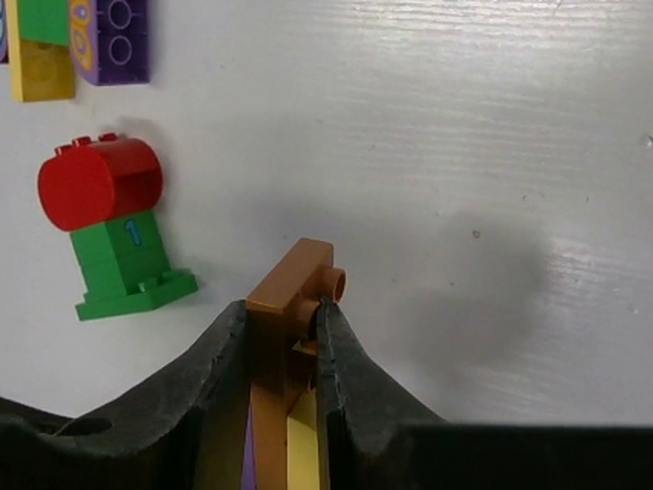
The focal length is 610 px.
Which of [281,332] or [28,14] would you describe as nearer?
[281,332]

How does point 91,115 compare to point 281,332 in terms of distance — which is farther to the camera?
point 91,115

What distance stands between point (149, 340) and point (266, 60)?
177 mm

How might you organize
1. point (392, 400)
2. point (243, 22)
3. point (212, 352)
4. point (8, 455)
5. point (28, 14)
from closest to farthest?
point (8, 455), point (392, 400), point (212, 352), point (243, 22), point (28, 14)

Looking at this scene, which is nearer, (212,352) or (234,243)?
(212,352)

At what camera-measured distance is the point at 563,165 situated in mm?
203

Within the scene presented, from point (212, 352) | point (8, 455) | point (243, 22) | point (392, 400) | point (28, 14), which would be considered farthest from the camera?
point (28, 14)

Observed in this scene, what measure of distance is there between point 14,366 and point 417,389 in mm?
328

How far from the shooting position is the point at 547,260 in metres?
0.213

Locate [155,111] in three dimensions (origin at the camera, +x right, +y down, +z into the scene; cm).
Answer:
(-8.5, -6.6, 29.5)

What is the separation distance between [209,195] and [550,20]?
16.7 centimetres

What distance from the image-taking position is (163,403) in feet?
0.275

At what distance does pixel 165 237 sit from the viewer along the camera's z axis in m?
0.314

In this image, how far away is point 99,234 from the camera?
11.55 inches

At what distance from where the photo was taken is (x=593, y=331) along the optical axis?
0.692 ft

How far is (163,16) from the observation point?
27.7 centimetres

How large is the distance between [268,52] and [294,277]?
13.9cm

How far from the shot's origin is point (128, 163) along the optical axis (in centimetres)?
28.8

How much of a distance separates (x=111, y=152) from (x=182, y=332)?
4.11 inches

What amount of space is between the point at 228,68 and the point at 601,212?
6.43 inches

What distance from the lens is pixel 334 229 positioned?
257mm

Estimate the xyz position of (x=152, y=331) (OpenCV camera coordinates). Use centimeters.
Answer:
(-9.9, 4.9, 34.0)

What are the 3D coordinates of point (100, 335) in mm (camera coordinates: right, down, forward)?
(-140, 56, 369)
